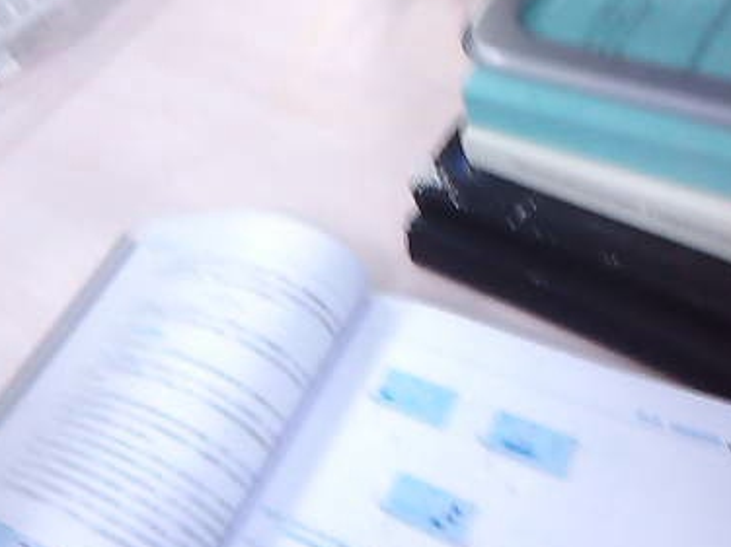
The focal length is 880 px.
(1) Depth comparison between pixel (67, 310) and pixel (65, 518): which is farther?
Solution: Pixel (67, 310)
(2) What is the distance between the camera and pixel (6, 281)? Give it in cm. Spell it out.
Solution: Fifty-two centimetres
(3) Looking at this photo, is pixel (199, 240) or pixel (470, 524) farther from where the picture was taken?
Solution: Pixel (199, 240)
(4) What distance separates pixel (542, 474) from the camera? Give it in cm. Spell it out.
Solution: Thirty-six centimetres
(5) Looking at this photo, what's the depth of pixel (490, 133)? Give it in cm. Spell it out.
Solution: Forty centimetres
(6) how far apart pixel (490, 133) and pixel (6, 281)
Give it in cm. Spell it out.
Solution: Thirty centimetres
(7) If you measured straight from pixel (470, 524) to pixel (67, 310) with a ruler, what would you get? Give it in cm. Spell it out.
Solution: Twenty-six centimetres
